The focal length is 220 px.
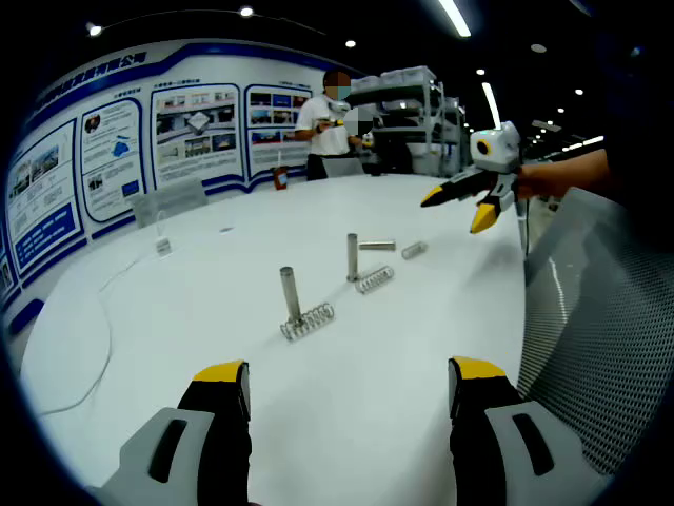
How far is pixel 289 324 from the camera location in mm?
200

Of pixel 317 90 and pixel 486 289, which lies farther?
pixel 317 90

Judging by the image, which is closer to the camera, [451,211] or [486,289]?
[486,289]

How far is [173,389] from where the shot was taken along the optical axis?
12.0 cm

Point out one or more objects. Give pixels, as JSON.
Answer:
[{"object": "person", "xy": [329, 121]}]

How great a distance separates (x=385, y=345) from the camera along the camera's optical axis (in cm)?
17.8

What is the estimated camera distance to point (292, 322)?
0.655 ft

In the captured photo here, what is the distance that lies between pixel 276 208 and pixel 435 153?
7.464 ft

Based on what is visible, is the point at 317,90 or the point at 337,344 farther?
the point at 317,90

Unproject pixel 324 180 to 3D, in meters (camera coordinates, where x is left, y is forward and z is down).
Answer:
(0.115, 1.267, -0.463)

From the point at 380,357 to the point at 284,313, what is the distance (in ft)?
0.351

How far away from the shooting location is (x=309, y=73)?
2.073 meters

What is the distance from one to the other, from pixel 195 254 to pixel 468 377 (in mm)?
453

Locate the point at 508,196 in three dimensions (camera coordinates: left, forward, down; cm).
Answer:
(-21.2, 22.4, -8.1)

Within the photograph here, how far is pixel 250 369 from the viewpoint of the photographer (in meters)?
0.154

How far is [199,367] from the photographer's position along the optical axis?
5.80 inches

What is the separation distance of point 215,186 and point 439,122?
2654 mm

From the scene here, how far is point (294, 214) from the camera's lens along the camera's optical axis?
57.9 centimetres
